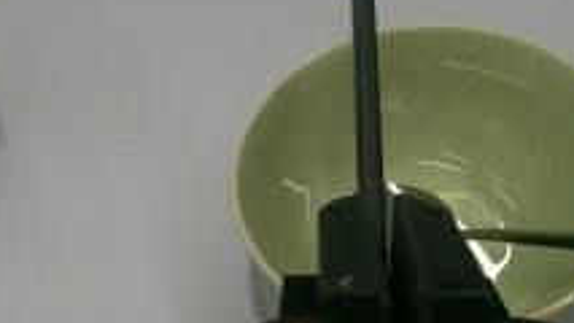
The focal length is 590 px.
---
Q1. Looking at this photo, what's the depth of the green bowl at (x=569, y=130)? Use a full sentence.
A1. Along the camera's viewing axis, the green bowl at (x=569, y=130) is 19.6cm out.

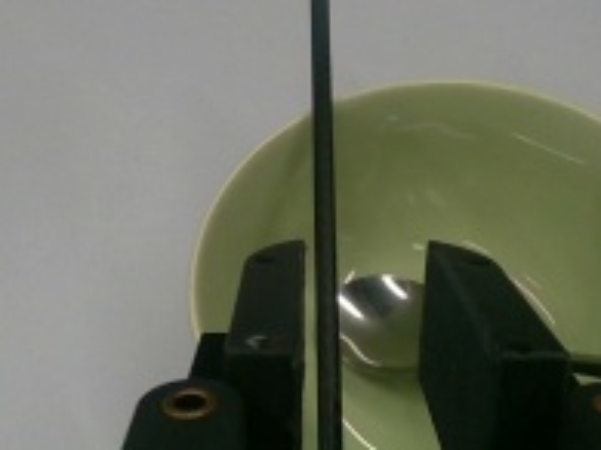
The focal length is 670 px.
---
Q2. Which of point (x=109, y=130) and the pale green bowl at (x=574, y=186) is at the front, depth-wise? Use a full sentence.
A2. When point (x=109, y=130) and the pale green bowl at (x=574, y=186) are compared by distance to the camera, the closer is the pale green bowl at (x=574, y=186).

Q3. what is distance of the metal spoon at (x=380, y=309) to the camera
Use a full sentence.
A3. The metal spoon at (x=380, y=309) appears at a camera distance of 20.5cm.

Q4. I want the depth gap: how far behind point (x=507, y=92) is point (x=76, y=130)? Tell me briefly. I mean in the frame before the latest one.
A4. The extra depth of point (x=76, y=130) over point (x=507, y=92) is 10.2cm.

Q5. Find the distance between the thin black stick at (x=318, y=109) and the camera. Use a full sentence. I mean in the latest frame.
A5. The thin black stick at (x=318, y=109) is at a depth of 18.7cm.

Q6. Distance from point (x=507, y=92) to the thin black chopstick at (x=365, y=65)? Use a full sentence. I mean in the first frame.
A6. Going straight from the thin black chopstick at (x=365, y=65) to point (x=507, y=92) covers 11.4cm.

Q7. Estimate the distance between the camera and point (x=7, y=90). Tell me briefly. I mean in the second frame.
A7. Point (x=7, y=90) lies at roughly 32.6cm from the camera.

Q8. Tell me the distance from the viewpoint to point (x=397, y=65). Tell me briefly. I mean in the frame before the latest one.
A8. The camera is separated from point (x=397, y=65) by 22.3cm.

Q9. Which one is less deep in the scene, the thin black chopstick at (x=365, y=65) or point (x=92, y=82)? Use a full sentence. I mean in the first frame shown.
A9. Looking at the thin black chopstick at (x=365, y=65) and point (x=92, y=82), the camera sits closer to the thin black chopstick at (x=365, y=65).

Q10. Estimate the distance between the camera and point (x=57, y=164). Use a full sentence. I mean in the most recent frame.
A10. Seen from the camera, point (x=57, y=164) lies at a depth of 29.1cm.

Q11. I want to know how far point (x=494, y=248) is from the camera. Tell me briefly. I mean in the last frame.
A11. Point (x=494, y=248) has a depth from the camera of 21.4cm.

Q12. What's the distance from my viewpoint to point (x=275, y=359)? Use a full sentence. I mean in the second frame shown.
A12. From the look of it, point (x=275, y=359) is 7.4cm from the camera.

